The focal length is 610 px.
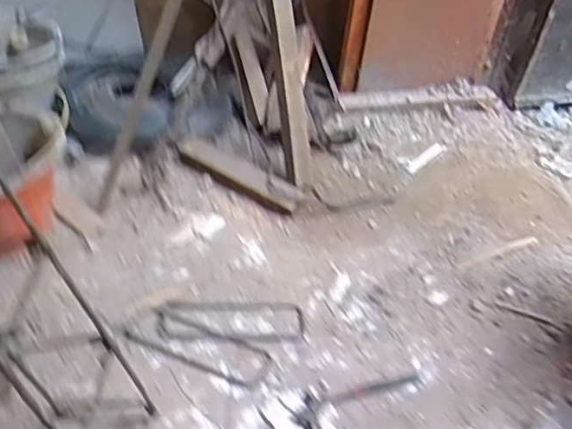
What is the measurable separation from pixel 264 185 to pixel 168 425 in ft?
1.804

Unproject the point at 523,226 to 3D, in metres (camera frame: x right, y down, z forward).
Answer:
(0.521, 0.027, 1.340)

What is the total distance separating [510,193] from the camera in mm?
1435

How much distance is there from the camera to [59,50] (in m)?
1.377

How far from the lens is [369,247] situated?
49.51 inches

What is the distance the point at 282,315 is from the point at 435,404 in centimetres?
29.7

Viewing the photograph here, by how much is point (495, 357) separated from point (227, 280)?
0.496m

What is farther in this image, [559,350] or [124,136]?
[124,136]

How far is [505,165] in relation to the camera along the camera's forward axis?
4.980 feet

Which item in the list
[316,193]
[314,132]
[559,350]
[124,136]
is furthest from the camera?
[314,132]

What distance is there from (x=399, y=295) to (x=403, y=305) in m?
0.028

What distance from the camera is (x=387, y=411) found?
96.3 cm

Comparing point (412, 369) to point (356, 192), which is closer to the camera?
point (412, 369)

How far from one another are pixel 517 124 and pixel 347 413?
1.099m

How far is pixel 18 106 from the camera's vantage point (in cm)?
117.0

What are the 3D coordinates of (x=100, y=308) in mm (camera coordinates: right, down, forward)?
(-320, 162, 1050)

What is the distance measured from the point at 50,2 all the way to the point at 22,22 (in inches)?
3.45

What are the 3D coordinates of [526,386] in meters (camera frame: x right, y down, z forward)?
(0.404, 0.289, 1.029)

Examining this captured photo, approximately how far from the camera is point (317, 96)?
5.054 ft

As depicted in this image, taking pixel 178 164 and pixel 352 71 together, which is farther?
pixel 352 71

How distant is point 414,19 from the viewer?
5.062ft

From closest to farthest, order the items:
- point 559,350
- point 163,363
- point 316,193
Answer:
point 163,363
point 559,350
point 316,193

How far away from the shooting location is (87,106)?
1422 mm
